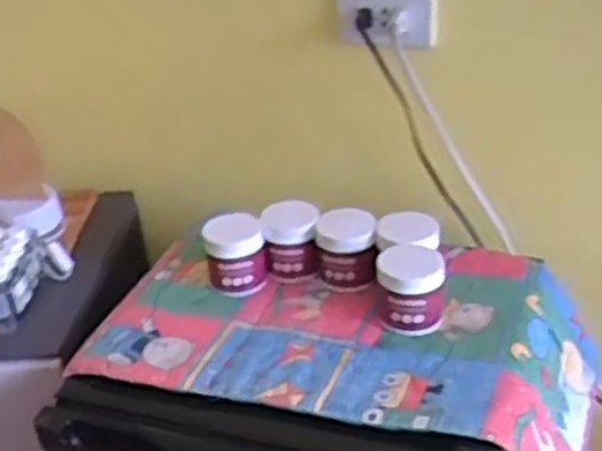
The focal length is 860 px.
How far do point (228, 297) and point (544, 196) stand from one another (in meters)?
0.528

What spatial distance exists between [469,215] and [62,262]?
53.5 cm

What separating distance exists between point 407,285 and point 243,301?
207 mm

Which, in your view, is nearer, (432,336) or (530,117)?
(432,336)

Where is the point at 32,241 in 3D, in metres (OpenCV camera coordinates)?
(-0.342, 0.021, 1.088)

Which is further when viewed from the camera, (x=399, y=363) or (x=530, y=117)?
(x=530, y=117)

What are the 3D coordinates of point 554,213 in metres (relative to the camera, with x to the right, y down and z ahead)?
(0.388, -0.018, 1.326)

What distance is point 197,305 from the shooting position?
3.389ft

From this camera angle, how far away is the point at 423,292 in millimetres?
925

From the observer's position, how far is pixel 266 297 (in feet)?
3.346

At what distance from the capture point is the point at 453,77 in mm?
1061

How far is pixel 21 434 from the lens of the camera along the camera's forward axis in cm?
103.1

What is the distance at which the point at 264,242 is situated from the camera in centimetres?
101.6

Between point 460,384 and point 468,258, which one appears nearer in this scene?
point 460,384

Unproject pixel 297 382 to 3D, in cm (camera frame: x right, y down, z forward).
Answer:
(-0.4, 16.6, 90.3)

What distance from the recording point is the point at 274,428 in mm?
851

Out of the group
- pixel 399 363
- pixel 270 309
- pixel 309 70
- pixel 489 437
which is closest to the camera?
pixel 489 437

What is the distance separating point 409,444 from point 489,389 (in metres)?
0.104

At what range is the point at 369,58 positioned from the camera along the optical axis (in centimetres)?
103.9

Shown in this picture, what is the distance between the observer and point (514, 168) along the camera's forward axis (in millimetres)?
1231

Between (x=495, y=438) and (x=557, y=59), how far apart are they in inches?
18.28

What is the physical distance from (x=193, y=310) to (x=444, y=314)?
0.974ft

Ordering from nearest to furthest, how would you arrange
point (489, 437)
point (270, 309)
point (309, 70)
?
point (489, 437) → point (270, 309) → point (309, 70)
